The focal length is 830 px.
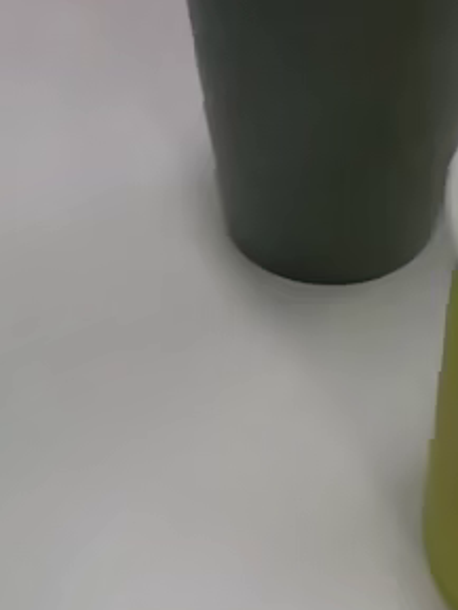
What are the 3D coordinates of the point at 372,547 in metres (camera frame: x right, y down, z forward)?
(0.079, 0.133, 0.442)

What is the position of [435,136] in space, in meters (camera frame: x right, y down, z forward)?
(0.119, -0.095, 0.500)

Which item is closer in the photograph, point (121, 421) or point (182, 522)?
point (182, 522)

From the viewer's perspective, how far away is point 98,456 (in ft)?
1.604

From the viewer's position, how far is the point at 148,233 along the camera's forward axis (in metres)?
0.622

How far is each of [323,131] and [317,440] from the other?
0.175 metres

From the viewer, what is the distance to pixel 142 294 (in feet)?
1.902

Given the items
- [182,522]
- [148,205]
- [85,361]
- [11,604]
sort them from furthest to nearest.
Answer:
[148,205], [85,361], [182,522], [11,604]

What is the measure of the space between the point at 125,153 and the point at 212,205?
95mm

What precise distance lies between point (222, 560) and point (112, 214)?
11.64 inches

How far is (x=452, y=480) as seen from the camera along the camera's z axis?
35.5 centimetres

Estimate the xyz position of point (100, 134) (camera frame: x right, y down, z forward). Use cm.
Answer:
(-10.5, -13.6, 70.3)

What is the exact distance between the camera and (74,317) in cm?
56.6

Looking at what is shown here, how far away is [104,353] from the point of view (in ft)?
1.787

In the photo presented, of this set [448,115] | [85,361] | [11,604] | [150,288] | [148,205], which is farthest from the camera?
[148,205]

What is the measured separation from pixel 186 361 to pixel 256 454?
84 mm

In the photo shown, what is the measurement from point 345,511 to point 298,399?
8.2cm

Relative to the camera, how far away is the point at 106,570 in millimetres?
437

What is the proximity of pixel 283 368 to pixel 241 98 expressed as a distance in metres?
0.162

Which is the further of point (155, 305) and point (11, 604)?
point (155, 305)

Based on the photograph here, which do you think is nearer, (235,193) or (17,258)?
(235,193)

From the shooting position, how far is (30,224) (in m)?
0.632

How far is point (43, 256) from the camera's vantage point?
608 mm
